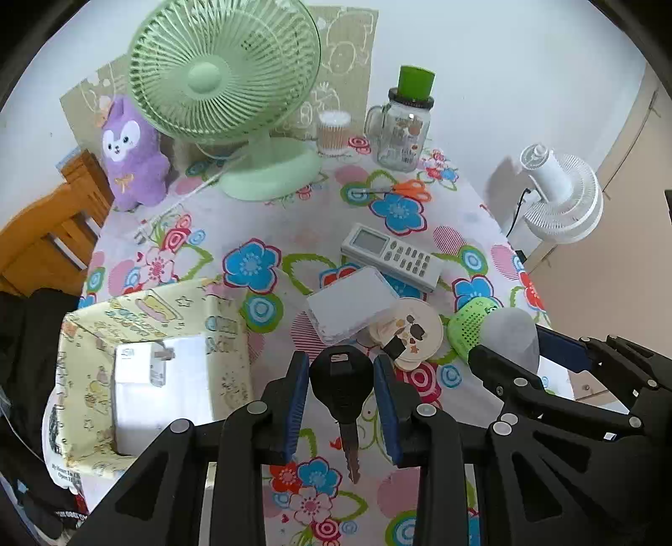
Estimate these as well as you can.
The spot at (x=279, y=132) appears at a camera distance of 42.1 cm.
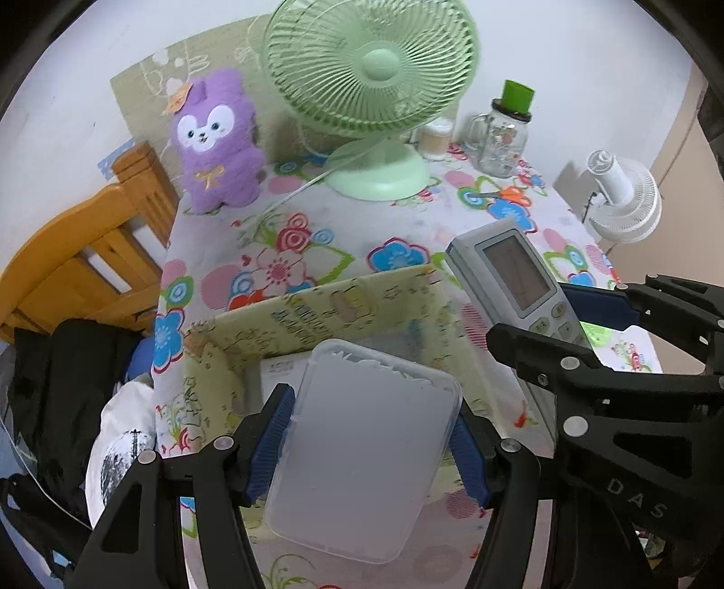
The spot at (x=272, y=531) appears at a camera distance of 8.1 cm.
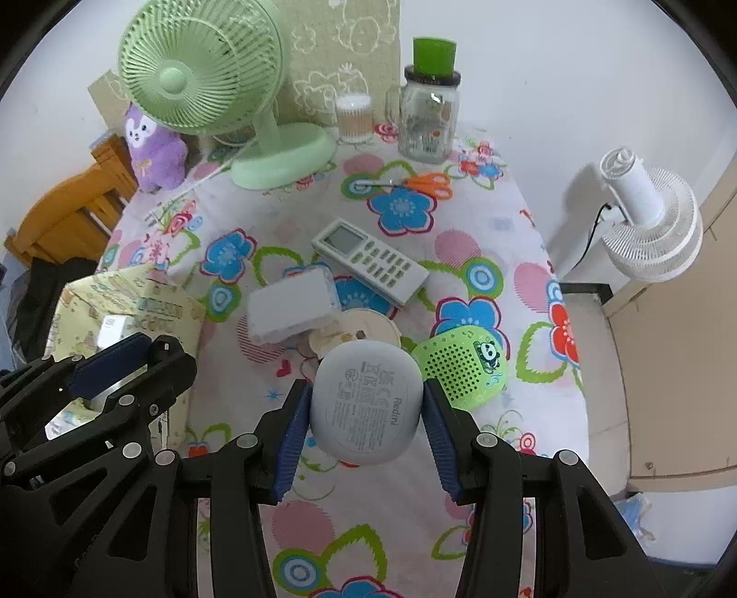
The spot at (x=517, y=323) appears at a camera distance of 25.7 cm.
